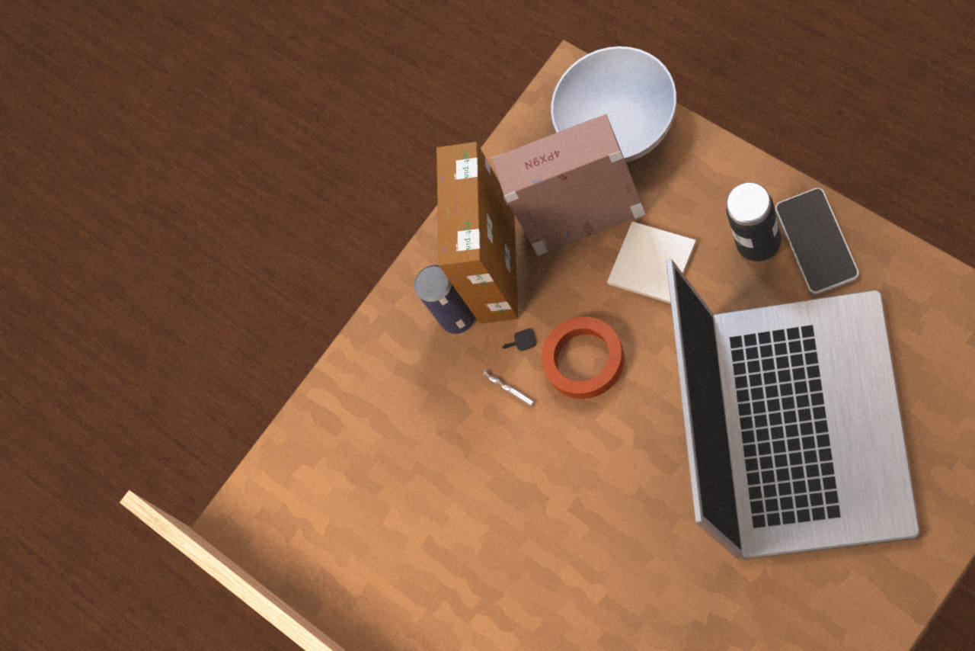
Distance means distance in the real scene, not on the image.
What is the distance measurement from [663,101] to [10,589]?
1674 millimetres

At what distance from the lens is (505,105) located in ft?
11.311

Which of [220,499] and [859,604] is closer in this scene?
[859,604]

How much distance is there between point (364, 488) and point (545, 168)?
1.669 feet

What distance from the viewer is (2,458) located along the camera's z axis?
3.448 meters

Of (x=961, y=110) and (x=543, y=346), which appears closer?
(x=543, y=346)

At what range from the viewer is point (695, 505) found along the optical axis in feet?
6.728

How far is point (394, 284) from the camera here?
8.181ft

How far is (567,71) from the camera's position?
97.29 inches

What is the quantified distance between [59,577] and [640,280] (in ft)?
4.891

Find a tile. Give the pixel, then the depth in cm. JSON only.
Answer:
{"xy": [649, 261], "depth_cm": 239.9}

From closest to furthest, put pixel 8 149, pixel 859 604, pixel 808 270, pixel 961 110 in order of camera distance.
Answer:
pixel 859 604 < pixel 808 270 < pixel 961 110 < pixel 8 149

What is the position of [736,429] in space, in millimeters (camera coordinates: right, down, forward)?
(326, 136, 2282)

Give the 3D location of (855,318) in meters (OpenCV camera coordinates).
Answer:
(0.485, -0.010, 2.295)

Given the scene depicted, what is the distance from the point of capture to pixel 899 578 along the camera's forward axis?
2.176 metres

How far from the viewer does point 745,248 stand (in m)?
2.330

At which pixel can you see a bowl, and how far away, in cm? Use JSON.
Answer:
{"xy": [619, 95], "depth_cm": 250.5}

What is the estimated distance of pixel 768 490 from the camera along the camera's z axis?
2242 mm

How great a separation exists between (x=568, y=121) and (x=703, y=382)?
0.489 metres
